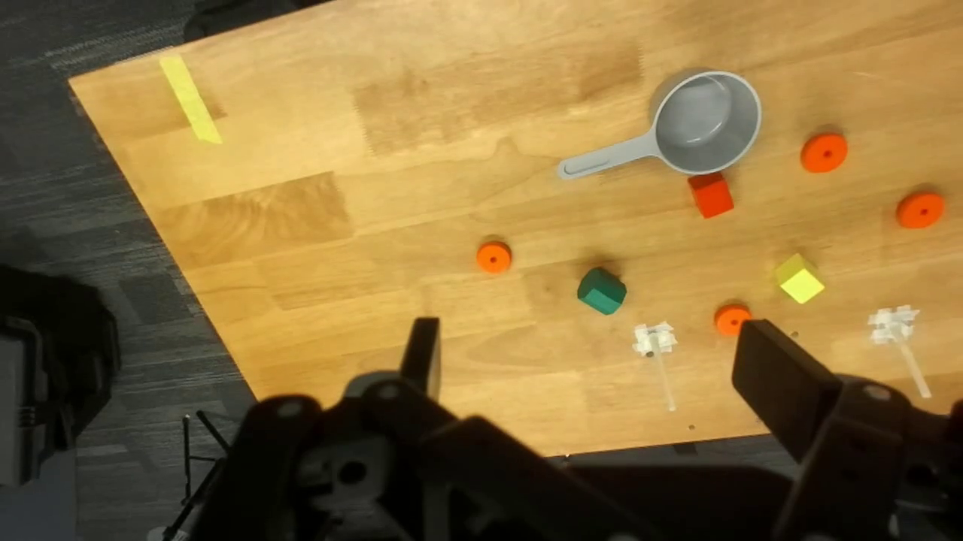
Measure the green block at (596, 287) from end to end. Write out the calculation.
Actual size ≈ 4.8 cm
Endpoints: (582, 278), (621, 303)
Size in pixels = sqrt((621 - 582)^2 + (303 - 278)^2) = 46 px
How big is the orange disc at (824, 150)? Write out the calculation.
Actual size ≈ 3.6 cm
Endpoints: (824, 134), (824, 172)
Size in pixels = 172 - 134 = 38 px
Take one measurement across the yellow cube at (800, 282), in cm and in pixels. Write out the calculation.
Actual size ≈ 4.4 cm
Endpoints: (785, 262), (812, 297)
Size in pixels = sqrt((812 - 785)^2 + (297 - 262)^2) = 44 px
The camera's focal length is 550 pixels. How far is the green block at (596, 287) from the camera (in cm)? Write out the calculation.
Depth = focal length * actual size / size in pixels = 550 * 4.8 / 46 = 57.4 cm
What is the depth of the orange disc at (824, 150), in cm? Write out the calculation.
Depth = focal length * actual size / size in pixels = 550 * 3.6 / 38 = 52.1 cm
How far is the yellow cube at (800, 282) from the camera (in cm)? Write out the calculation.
Depth = focal length * actual size / size in pixels = 550 * 4.4 / 44 = 55.0 cm
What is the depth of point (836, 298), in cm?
59.5
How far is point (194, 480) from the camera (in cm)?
187.6
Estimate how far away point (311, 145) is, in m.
0.558
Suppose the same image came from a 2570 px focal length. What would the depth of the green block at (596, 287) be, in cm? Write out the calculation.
Depth = focal length * actual size / size in pixels = 2570 * 4.8 / 46 = 268.2 cm
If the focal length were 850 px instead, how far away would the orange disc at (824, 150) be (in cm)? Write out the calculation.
Depth = focal length * actual size / size in pixels = 850 * 3.6 / 38 = 80.5 cm
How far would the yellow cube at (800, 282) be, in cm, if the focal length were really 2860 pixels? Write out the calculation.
Depth = focal length * actual size / size in pixels = 2860 * 4.4 / 44 = 286.0 cm
